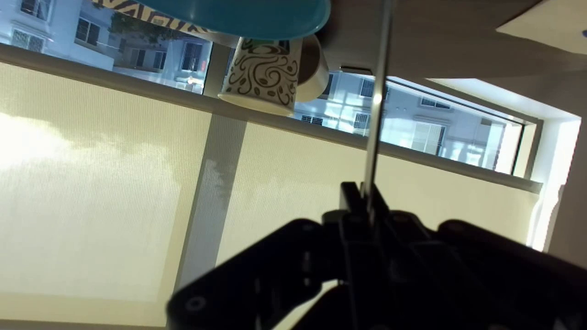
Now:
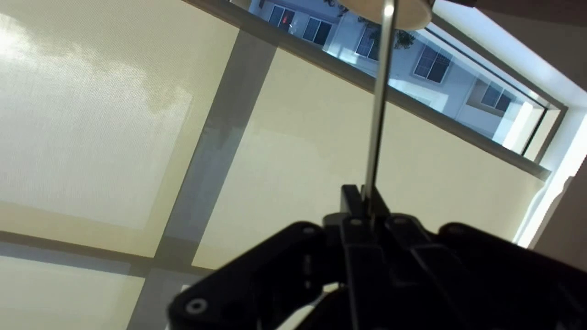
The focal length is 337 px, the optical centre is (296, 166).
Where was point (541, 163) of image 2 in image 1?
[531, 177]
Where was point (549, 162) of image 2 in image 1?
[538, 174]
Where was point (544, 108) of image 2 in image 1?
[521, 125]
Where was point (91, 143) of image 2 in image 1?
[100, 229]
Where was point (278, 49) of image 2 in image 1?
[248, 123]
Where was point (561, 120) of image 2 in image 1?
[540, 133]
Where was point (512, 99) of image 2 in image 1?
[492, 122]
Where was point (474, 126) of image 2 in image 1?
[457, 153]
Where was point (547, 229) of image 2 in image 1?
[553, 241]
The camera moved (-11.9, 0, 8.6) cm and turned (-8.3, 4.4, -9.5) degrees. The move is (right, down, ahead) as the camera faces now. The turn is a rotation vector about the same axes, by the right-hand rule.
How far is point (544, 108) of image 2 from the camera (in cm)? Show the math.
Same point in image 1: (521, 125)
Lens distortion: small
With the camera's turn undone = (521, 125) rotated by (8.3, -4.4, 9.5) degrees = (497, 113)
Disparity in x = 497 − 544 = -47 px
Pixels from centre = 497 − 296 = 201 px
Depth = (focal length × move right − pixels from centre × move ahead) / disparity = (337 × (-11.9) − 201 × 8.6) / (-47) = (-4010.3 − 1728.6) / (-47) = -5738.9 / (-47) = 122.1 cm
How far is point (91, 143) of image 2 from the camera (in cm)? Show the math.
Same point in image 1: (100, 229)
Lens distortion: small
With the camera's turn undone = (100, 229) rotated by (8.3, -4.4, 9.5) degrees = (62, 145)
Disparity in x = 62 − 91 = -29 px
Pixels from centre = 62 − 296 = -234 px
Depth = (focal length × move right − pixels from centre × move ahead) / disparity = (337 × (-11.9) − (-234) × 8.6) / (-29) = (-4010.3 − (-2012.4)) / (-29) = -1997.9 / (-29) = 68.9 cm
